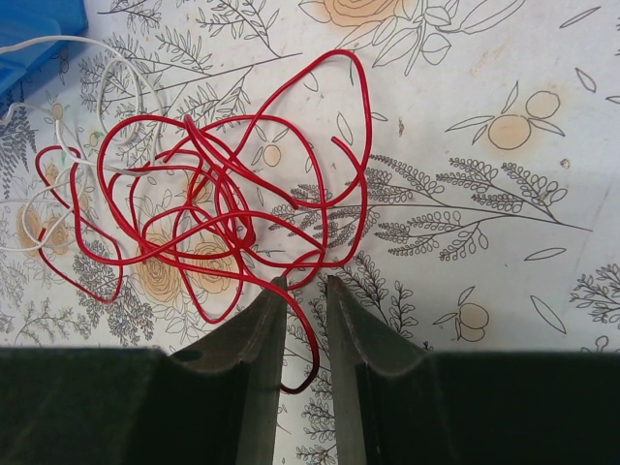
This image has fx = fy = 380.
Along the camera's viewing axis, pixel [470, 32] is 12cm out.
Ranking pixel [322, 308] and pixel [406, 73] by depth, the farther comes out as pixel [322, 308].
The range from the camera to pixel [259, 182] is 16cm.
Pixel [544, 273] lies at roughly 11cm from the camera.
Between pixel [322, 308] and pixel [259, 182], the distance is 6cm.
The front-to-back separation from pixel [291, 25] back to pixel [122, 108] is 6cm.
